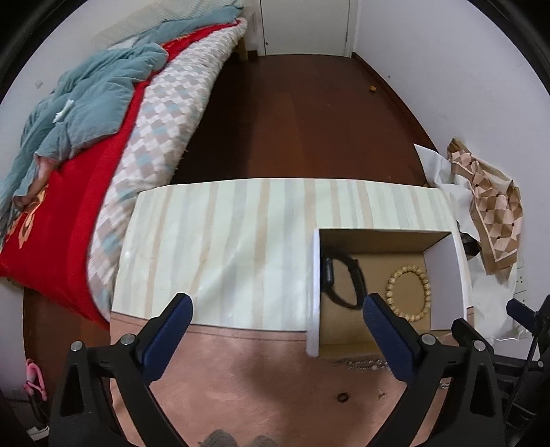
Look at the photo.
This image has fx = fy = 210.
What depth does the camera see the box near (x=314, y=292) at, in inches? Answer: About 7.0 inches
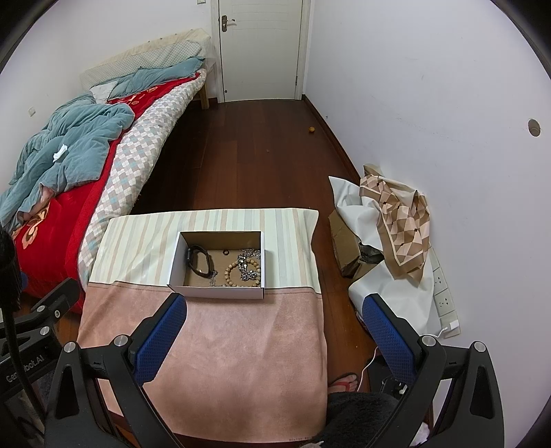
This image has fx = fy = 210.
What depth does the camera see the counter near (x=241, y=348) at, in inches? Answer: About 14.1 inches
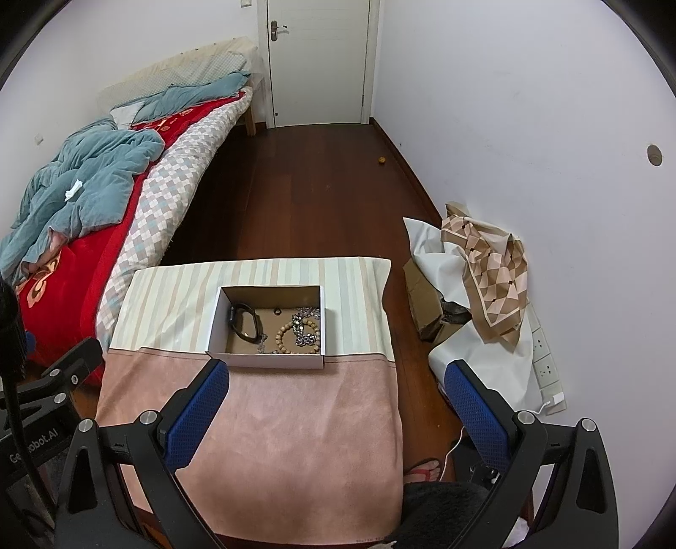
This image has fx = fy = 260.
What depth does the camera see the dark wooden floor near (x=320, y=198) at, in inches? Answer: About 54.5 inches
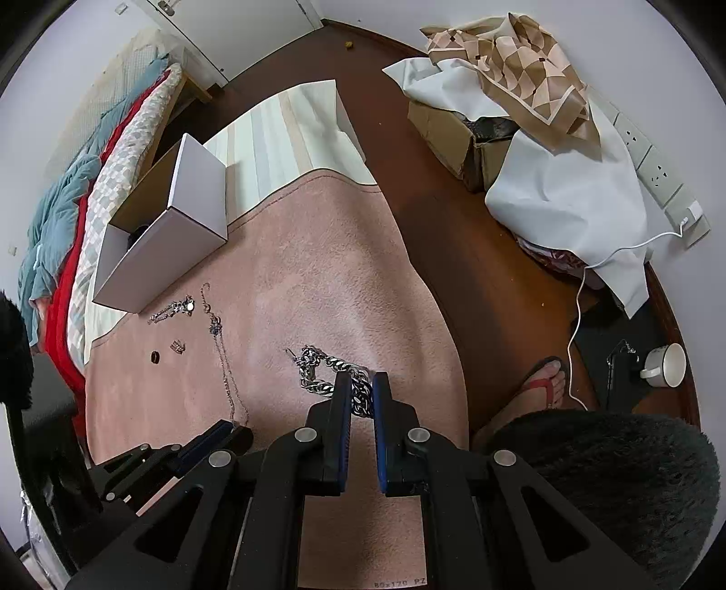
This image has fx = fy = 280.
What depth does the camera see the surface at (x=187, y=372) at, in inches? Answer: About 8.4 inches
